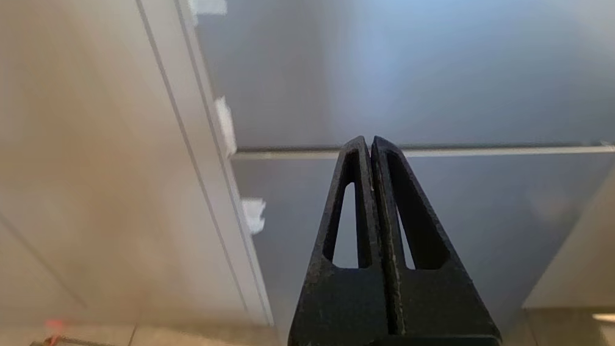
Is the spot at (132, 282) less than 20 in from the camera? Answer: No
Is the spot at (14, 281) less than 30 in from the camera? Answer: No
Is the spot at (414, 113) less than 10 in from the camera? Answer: No
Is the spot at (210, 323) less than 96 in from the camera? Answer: Yes
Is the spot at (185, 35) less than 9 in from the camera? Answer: No
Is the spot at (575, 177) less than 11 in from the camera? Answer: No
